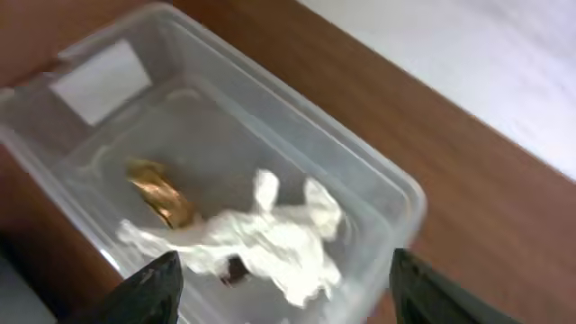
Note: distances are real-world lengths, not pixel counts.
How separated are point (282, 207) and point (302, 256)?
52 mm

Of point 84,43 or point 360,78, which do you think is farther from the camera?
point 360,78

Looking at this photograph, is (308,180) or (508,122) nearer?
(308,180)

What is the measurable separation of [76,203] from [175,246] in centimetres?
8.3

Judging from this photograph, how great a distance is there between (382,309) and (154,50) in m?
0.365

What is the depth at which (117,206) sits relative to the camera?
1.020 ft

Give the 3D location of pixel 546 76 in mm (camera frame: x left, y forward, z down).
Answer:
(-271, 304, -92)

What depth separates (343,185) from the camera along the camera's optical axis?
0.321 metres

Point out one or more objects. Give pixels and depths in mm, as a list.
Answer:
- crumpled white tissue [274,242]: 267 mm

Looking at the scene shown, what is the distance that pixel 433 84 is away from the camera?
40.0cm

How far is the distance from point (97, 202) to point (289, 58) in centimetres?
30.3

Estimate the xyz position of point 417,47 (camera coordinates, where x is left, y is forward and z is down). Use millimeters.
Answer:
(-168, 381, -152)

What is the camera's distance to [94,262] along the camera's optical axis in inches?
11.29

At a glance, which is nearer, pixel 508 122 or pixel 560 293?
pixel 560 293

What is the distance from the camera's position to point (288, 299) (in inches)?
10.54

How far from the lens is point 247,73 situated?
28.7cm

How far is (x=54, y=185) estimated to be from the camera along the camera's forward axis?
0.224 metres

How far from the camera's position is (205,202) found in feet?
1.049
